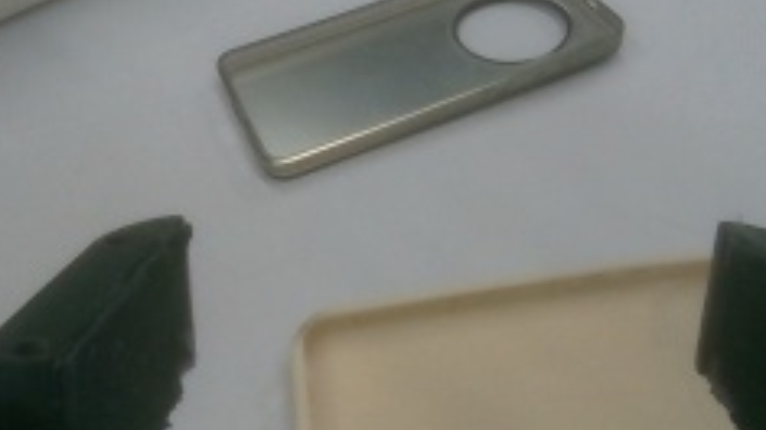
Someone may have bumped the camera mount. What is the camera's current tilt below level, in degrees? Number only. 51
